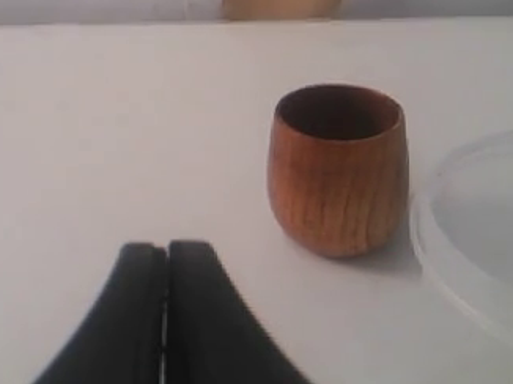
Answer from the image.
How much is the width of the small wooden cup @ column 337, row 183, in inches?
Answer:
2.8 inches
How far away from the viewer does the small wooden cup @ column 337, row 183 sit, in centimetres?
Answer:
38.6 centimetres
